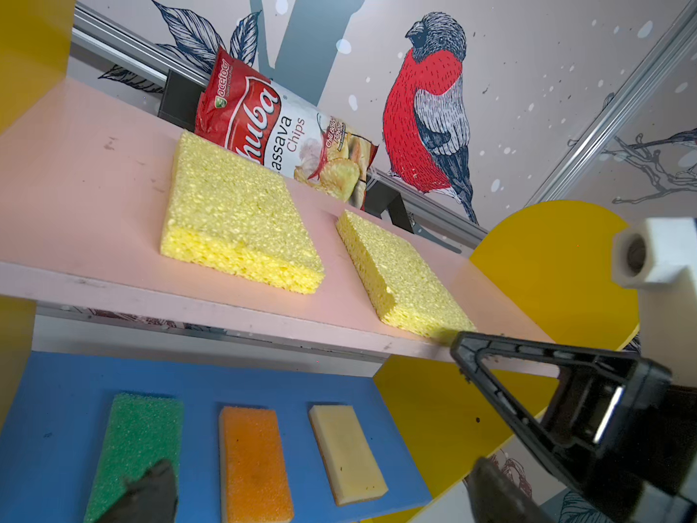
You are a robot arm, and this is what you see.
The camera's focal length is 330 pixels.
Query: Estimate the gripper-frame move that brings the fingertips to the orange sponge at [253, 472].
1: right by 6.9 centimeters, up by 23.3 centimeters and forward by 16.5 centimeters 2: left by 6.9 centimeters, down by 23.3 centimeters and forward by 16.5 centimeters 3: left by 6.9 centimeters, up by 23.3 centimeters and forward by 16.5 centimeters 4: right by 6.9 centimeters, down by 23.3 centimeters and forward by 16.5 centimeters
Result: 2
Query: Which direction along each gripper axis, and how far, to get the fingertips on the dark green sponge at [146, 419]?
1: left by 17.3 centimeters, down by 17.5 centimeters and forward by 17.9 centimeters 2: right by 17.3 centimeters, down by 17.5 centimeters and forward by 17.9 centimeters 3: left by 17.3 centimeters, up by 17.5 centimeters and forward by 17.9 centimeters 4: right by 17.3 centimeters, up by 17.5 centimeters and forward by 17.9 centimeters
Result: 1
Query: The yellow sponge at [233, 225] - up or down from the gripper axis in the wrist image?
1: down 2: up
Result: 2
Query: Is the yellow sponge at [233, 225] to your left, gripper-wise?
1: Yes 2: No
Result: 1
